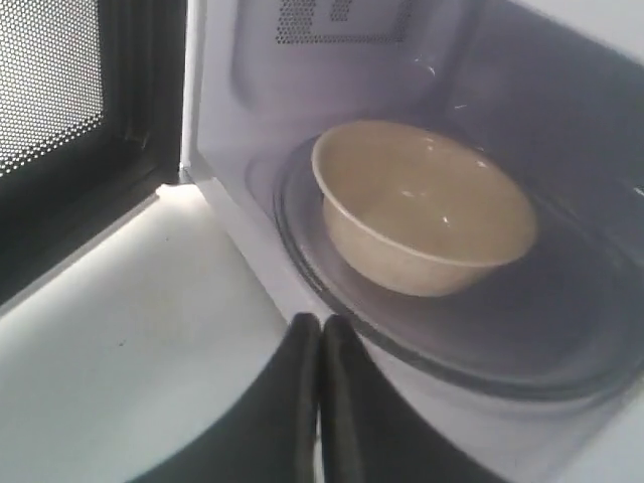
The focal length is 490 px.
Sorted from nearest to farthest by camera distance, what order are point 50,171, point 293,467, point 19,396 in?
point 293,467 < point 19,396 < point 50,171

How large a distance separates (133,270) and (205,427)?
0.109 m

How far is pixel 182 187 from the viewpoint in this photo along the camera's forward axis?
375 millimetres

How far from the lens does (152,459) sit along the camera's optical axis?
217 mm

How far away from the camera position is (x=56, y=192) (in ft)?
1.028

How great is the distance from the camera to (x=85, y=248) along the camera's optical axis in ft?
0.994

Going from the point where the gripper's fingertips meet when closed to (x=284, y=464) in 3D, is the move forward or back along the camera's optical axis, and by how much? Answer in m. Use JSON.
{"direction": "back", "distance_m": 0.059}

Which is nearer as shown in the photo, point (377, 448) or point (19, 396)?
point (377, 448)

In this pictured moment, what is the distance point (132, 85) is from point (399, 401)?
31.8cm

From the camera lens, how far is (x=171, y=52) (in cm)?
31.5

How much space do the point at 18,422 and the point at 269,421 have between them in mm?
199

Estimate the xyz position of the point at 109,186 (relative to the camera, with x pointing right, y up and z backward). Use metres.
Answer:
(-0.142, 0.022, -0.334)

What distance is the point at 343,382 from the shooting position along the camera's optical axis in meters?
0.085

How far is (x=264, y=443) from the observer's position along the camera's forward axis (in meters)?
0.066

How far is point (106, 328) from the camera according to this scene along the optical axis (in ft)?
0.859

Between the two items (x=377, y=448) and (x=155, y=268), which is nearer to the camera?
(x=377, y=448)

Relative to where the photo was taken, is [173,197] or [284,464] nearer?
[284,464]

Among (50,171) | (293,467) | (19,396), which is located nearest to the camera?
(293,467)

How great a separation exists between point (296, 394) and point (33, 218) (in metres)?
0.272

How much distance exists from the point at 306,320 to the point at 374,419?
3.8 cm

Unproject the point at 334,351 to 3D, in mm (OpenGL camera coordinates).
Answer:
(3, -25, -96)

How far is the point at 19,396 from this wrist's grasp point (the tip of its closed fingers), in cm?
17.8

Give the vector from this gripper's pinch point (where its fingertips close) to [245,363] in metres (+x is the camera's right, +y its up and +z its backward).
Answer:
(-0.040, -0.044, -0.144)

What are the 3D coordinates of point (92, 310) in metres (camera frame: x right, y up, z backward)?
(-0.123, -0.049, -0.269)

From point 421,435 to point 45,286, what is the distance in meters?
0.262

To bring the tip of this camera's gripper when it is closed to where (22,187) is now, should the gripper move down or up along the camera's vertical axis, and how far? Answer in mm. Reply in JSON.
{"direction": "up", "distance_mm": 51}

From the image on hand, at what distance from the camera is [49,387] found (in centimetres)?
23.2
